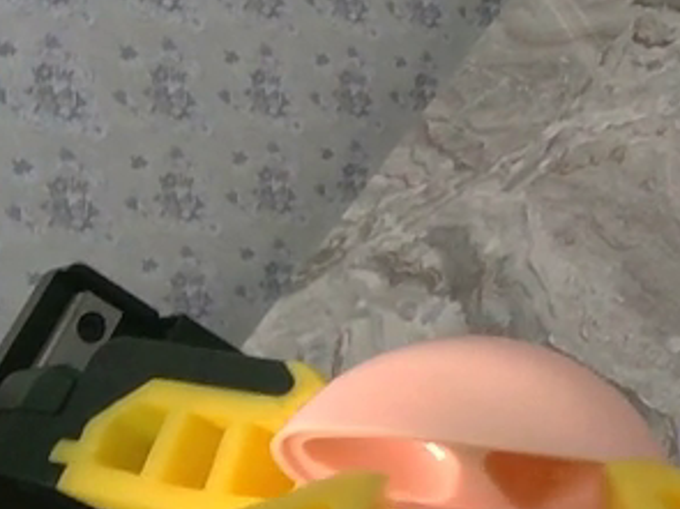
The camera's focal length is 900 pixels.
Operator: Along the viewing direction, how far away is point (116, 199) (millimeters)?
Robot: About 752mm.
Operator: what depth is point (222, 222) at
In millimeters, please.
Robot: About 805mm.
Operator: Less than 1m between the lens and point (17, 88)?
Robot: Yep.
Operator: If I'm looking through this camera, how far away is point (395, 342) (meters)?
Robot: About 0.645m.
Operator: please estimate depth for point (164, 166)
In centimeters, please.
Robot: About 76.6cm.
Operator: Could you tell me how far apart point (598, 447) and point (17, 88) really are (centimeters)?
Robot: About 66.8cm.
